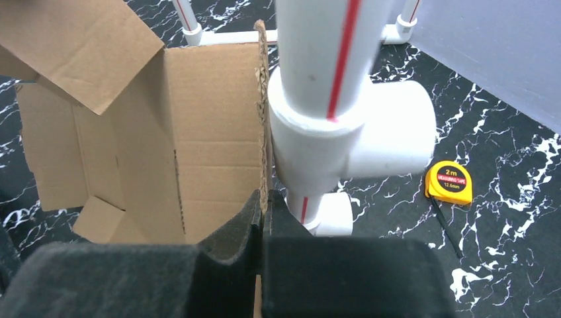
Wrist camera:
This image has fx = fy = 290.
Checking: how far is the white pipe near (322, 55) from the yellow tape measure near (446, 178) (mm)? 400 millimetres.
What would you say the width of the yellow tape measure near (446, 178) is (mm)? 61 millimetres.
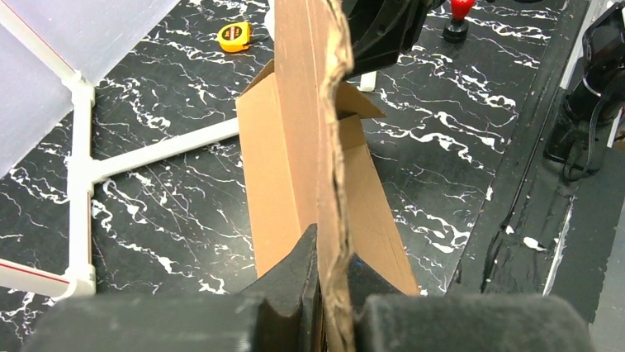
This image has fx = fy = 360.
Checking: how far is the yellow tape measure near (234, 35) from the white pipe near (10, 275) (mm)? 496 millimetres.
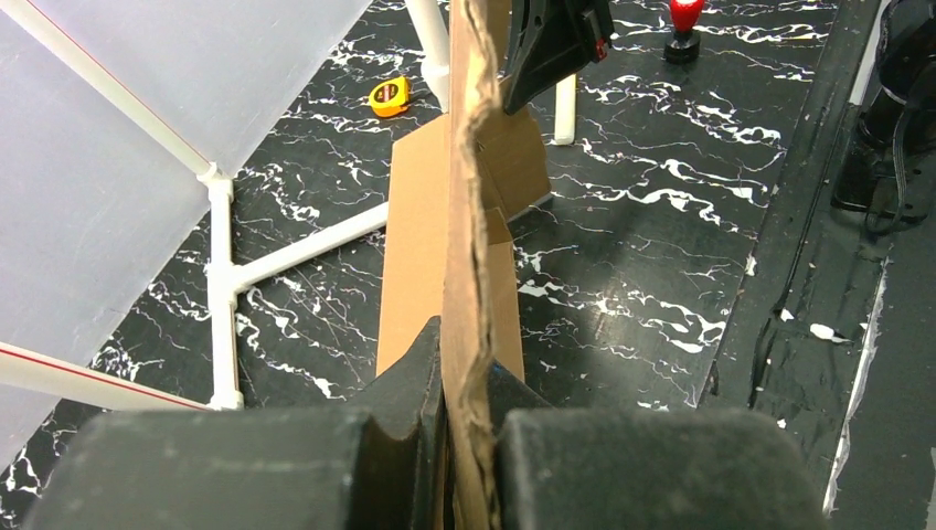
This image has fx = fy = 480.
Checking: how far is the white pipe near (33, 372) from the yellow tape measure near (387, 98) (mm)? 521 millimetres.
